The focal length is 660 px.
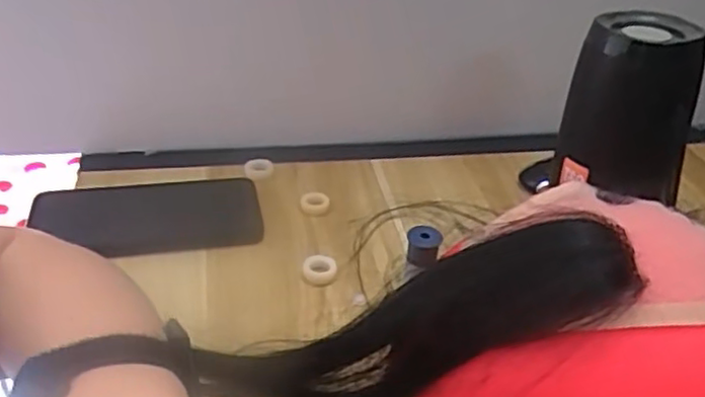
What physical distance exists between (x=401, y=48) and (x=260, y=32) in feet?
0.408

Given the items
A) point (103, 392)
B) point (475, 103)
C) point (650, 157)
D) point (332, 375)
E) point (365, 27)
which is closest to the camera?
point (103, 392)

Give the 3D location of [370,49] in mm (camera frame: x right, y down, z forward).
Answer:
(13, -108, 475)

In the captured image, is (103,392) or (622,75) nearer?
(103,392)

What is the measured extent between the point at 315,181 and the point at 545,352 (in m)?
0.308

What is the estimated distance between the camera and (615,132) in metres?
0.383

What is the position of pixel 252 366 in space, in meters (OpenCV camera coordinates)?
(-0.055, 0.093, 0.366)

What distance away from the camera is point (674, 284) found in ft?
0.906

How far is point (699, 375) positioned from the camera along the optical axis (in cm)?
26.7

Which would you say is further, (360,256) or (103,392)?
(360,256)

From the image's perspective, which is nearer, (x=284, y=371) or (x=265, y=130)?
(x=284, y=371)

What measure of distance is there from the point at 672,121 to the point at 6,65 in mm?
439

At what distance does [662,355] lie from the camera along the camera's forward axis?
0.266 metres

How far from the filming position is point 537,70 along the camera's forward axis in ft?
1.942

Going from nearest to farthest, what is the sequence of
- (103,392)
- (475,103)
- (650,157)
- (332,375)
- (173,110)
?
(103,392) → (332,375) → (650,157) → (173,110) → (475,103)

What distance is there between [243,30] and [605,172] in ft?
0.772

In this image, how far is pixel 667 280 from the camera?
0.908 ft

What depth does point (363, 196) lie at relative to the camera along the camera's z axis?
1.761 feet

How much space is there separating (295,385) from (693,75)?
0.897 ft

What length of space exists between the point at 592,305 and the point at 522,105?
14.69 inches

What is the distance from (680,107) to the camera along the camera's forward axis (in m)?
0.366

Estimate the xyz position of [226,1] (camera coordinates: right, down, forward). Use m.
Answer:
(-0.071, -0.110, 0.369)

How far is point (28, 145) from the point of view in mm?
546
